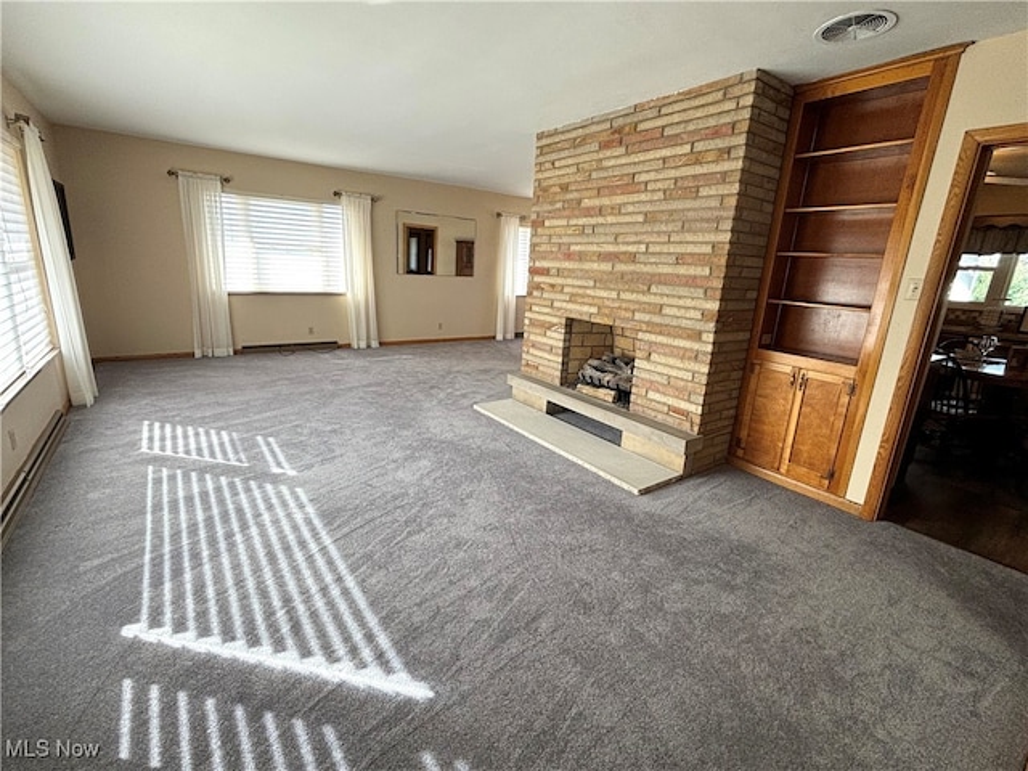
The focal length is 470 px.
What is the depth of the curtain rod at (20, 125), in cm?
335.5
